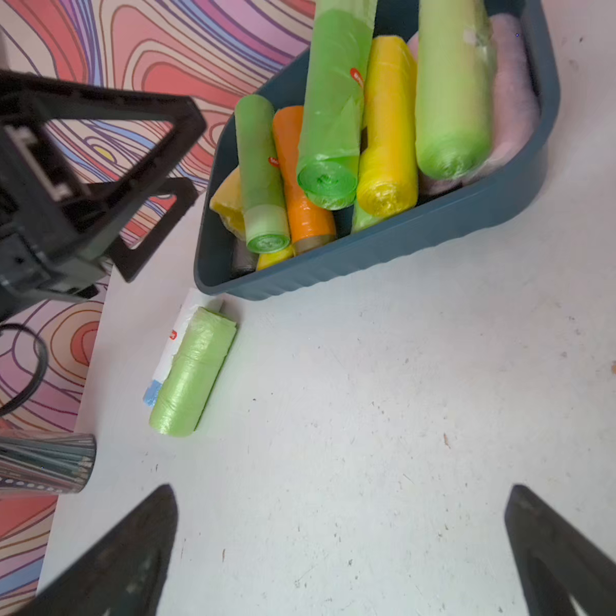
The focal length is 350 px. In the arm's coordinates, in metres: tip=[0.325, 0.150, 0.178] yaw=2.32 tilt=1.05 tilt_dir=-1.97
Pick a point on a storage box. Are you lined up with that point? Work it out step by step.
Storage box: at (398, 244)
Spot straight below the gripper: (494, 494)
Offset right in the picture ~ -0.033 m
Offset up in the picture ~ 0.164 m
Picture right, in the arm's axes = (cos(yaw), sin(yaw)) = (cos(2.32), sin(2.32)) = (-0.681, 0.732)
Picture up, in the arm's axes = (-sin(yaw), cos(yaw)) = (-0.732, -0.681)
Move = offset right * picture right + offset up * picture up = -0.033 * (-0.681, 0.732) + 0.164 * (-0.732, -0.681) = (-0.098, -0.136) m
New position = tip + move = (0.325, 0.150) + (-0.098, -0.136) = (0.227, 0.014) m
Distance to move = sqrt((-0.098)**2 + (-0.136)**2) = 0.168 m
Lined up (within 0.02 m)? 0.168 >= 0.02, so no
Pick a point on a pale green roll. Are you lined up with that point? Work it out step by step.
Pale green roll: at (191, 373)
Spot straight below the gripper: (494, 494)
Offset right in the picture ~ -0.295 m
Offset up in the picture ~ 0.108 m
Picture right, in the arm's axes = (cos(yaw), sin(yaw)) = (cos(2.32), sin(2.32)) = (-0.681, 0.732)
Picture up, in the arm's axes = (-sin(yaw), cos(yaw)) = (-0.732, -0.681)
Move = offset right * picture right + offset up * picture up = -0.295 * (-0.681, 0.732) + 0.108 * (-0.732, -0.681) = (0.122, -0.289) m
New position = tip + move = (0.325, 0.150) + (0.122, -0.289) = (0.447, -0.139) m
Distance to move = sqrt(0.122**2 + (-0.289)**2) = 0.314 m
Lined up (within 0.02 m)? 0.314 >= 0.02, so no
